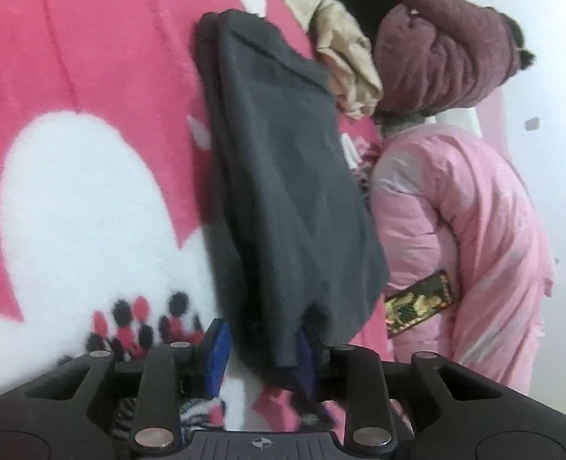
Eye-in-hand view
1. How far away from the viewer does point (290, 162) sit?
23.7 cm
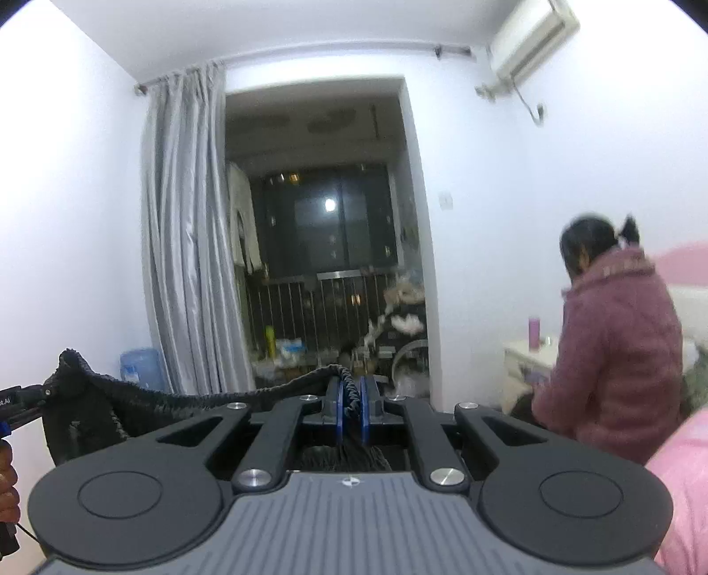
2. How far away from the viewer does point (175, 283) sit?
164.6 cm
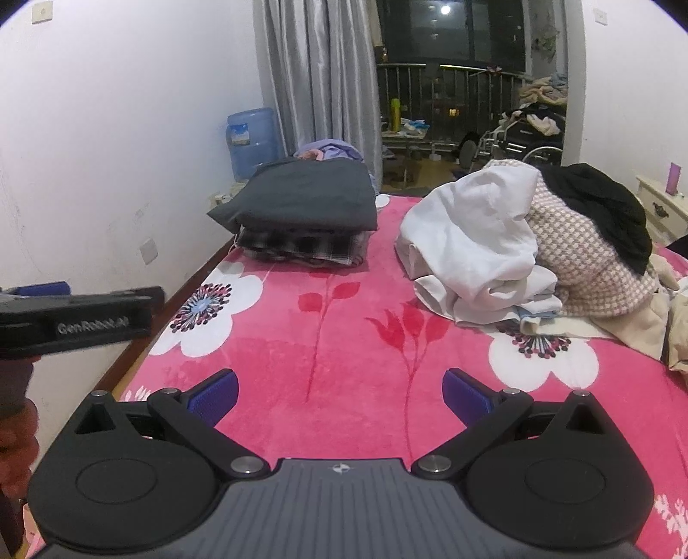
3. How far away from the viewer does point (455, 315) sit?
45.9 cm
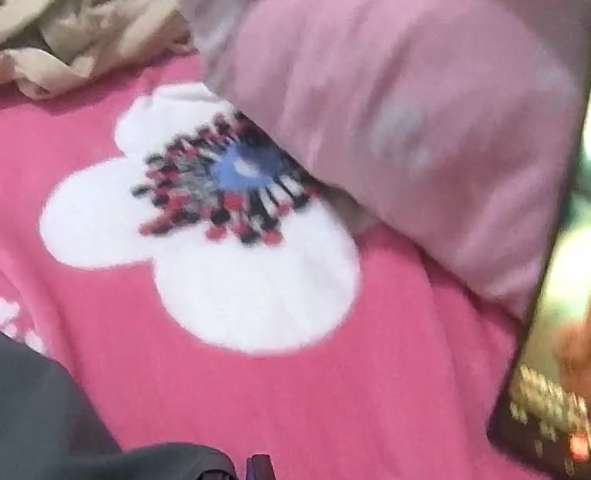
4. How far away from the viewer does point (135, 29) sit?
40.2 cm
